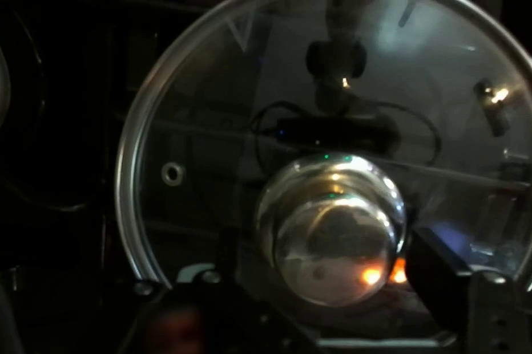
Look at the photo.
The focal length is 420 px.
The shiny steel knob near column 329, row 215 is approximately 2 inches in width.
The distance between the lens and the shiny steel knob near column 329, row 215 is 6 inches.
